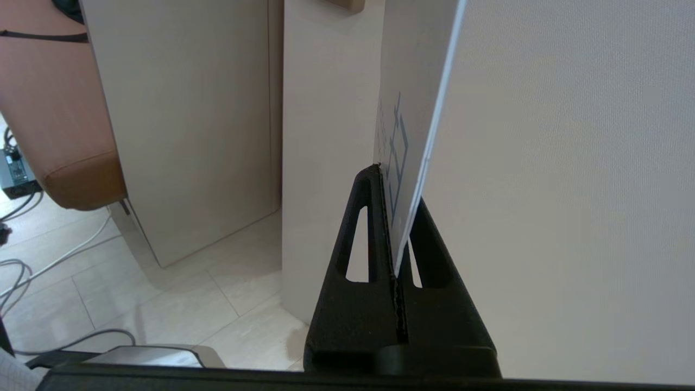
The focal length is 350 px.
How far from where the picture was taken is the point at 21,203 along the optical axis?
43.97 inches

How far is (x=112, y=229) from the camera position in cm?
110.1

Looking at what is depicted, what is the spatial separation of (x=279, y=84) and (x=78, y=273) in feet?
2.587

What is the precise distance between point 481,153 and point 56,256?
120.7 cm

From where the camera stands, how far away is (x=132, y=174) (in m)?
0.818

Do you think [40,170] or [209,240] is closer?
[40,170]

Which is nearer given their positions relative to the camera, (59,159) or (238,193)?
(59,159)

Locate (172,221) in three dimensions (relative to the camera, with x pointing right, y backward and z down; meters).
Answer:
(-0.493, -0.981, 0.074)

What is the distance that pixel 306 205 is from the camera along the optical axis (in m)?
0.615

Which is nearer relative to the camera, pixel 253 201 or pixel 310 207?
pixel 310 207

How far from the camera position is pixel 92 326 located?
0.898 metres

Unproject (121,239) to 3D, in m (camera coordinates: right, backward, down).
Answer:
(-0.707, -1.083, 0.138)

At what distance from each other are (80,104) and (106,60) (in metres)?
0.295

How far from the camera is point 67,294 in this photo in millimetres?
946

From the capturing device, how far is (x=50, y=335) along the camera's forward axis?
2.849 feet

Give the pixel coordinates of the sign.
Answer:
(410, 125)

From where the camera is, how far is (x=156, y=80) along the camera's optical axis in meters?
0.740

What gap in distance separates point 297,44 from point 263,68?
59.0 centimetres
